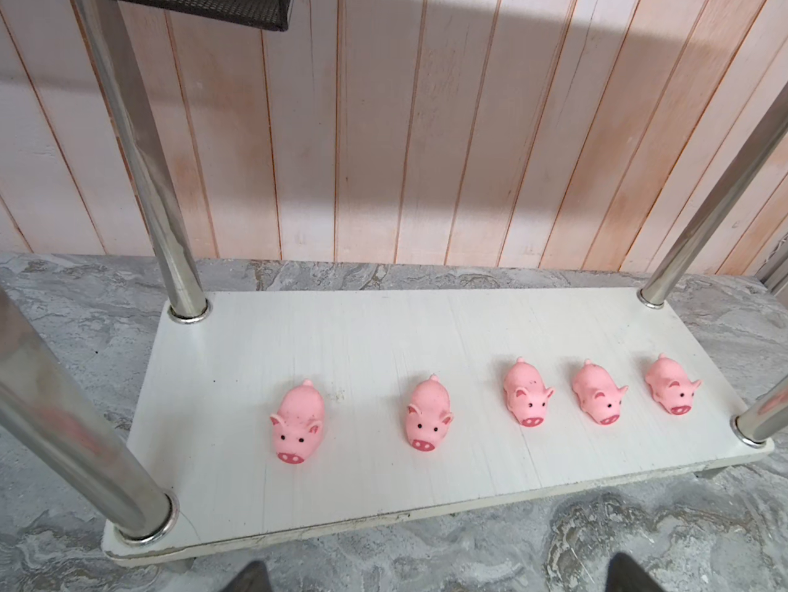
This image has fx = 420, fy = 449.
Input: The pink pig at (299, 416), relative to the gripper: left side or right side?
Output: left
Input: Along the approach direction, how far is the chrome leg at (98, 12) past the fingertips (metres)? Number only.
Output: 0.180
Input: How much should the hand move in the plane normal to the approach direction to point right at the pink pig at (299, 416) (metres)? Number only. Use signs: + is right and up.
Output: -0.089, -0.072
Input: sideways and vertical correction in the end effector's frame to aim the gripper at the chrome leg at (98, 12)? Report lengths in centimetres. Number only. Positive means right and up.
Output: -16.3, 12.9
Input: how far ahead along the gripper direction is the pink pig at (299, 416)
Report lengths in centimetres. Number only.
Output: 15.2
